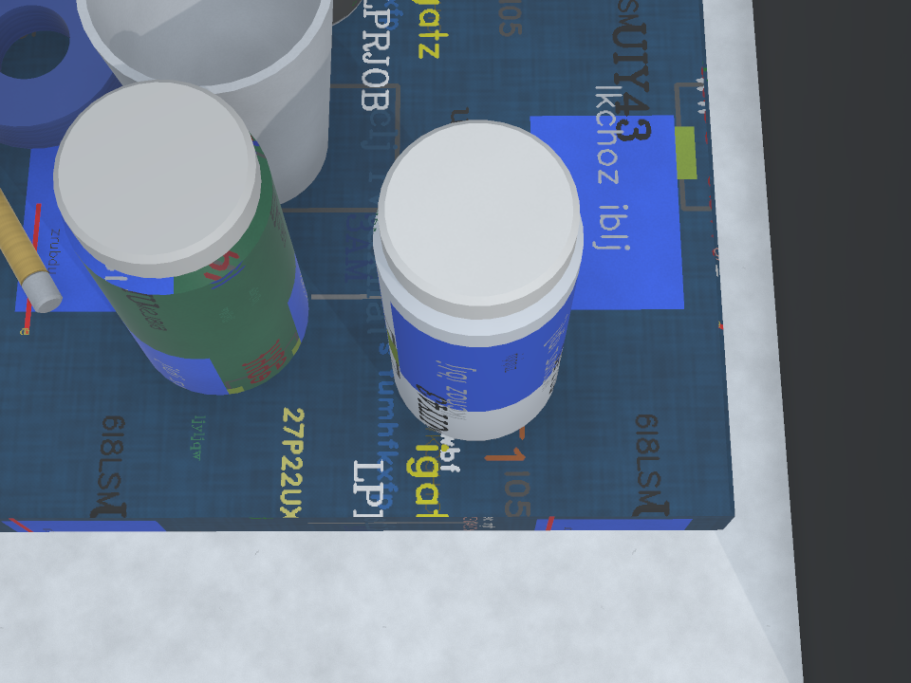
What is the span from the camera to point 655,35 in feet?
1.885

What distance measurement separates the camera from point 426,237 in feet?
1.288

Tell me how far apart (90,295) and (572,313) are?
0.590ft

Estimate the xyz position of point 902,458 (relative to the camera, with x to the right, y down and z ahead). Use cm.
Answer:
(32.9, 8.6, 106.6)

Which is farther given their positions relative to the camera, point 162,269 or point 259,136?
point 259,136

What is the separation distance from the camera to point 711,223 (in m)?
0.549

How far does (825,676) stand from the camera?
129.9 cm

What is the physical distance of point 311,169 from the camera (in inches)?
21.36

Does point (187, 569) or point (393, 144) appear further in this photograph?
point (187, 569)

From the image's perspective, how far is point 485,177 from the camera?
15.67 inches

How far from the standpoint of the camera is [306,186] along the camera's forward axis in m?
0.552

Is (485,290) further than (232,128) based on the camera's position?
No

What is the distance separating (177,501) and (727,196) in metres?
1.114

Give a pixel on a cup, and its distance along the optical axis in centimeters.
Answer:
(230, 55), 54.9 centimeters

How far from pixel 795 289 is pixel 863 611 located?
1.169 ft

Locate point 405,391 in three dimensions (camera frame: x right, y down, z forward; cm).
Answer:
(-1.7, 1.7, 50.1)

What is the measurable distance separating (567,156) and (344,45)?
100 millimetres

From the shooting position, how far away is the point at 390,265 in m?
0.400
